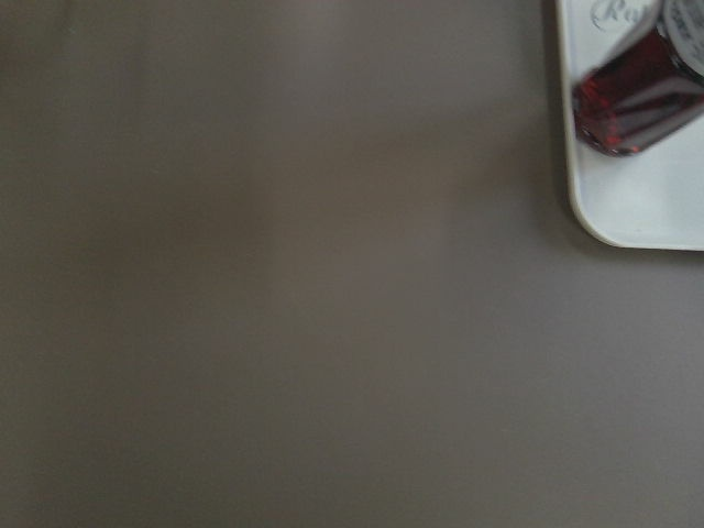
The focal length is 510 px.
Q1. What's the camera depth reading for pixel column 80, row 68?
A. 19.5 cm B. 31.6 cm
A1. B

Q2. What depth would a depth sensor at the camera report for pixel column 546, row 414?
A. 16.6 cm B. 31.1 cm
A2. B

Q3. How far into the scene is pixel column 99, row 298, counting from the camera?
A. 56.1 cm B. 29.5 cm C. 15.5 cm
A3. B

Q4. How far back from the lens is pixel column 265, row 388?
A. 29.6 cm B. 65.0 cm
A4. A

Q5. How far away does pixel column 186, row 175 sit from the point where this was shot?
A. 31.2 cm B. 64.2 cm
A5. A

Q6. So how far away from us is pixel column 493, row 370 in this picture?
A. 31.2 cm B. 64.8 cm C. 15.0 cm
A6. A

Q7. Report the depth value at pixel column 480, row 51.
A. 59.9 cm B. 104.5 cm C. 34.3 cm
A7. C

